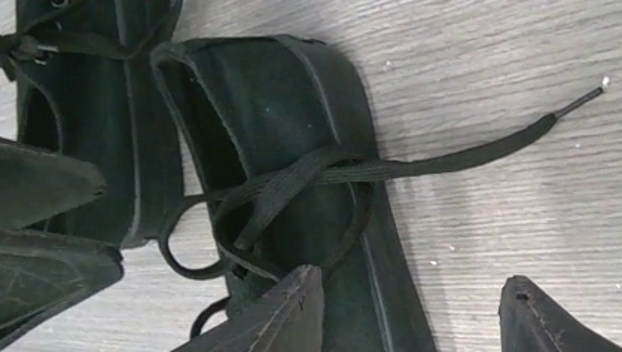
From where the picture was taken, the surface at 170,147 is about 37 cm away.
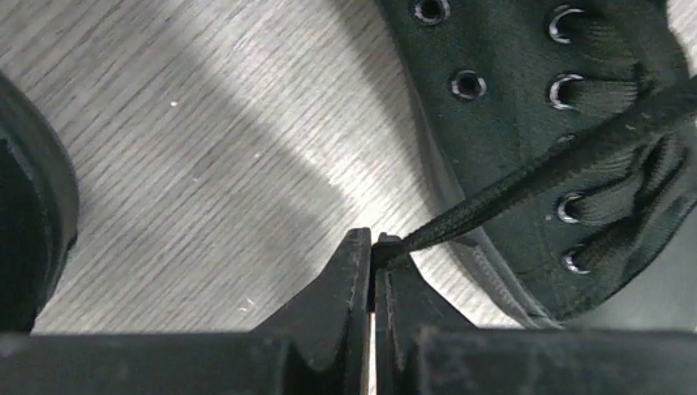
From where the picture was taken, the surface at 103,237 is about 15 cm away.
